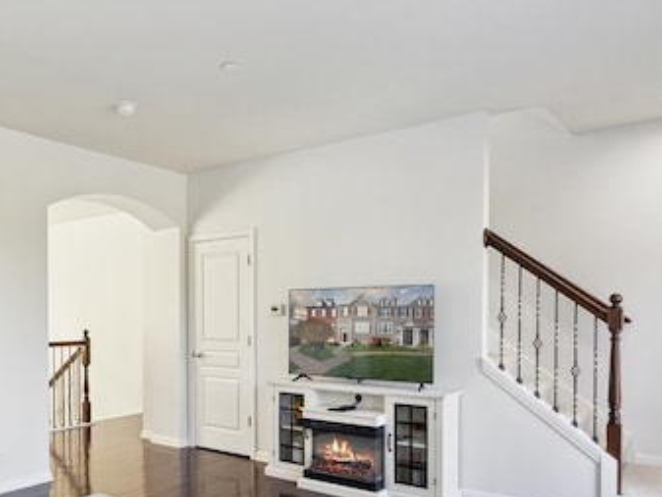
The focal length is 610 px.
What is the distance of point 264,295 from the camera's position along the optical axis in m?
5.81

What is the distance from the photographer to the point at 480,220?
4.85 m

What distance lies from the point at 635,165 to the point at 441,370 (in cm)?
232

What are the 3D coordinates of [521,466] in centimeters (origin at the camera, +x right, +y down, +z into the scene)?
(133, 157, 447)

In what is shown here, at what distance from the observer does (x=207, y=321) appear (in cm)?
612

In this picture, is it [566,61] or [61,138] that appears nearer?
[566,61]

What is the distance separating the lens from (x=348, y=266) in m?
5.37

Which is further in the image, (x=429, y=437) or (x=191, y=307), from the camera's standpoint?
(x=191, y=307)

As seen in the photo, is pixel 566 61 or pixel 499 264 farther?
pixel 499 264

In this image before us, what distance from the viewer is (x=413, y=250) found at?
509cm

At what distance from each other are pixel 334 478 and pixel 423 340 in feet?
4.19

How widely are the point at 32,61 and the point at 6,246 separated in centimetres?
172

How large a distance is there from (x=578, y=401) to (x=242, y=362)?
9.76 ft

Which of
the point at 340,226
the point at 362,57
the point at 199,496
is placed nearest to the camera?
the point at 362,57

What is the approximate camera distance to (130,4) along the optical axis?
9.59 feet

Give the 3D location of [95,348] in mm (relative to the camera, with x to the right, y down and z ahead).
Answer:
(-3629, 1537, 8840)

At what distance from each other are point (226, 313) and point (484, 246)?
255 centimetres

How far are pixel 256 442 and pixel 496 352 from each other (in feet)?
7.82

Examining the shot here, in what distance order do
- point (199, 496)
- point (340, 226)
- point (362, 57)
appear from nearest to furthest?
point (362, 57) < point (199, 496) < point (340, 226)

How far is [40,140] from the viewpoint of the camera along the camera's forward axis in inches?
192

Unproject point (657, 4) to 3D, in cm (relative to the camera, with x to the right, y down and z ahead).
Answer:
(151, -113, 334)

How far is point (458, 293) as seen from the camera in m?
4.86

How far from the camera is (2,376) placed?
440 cm
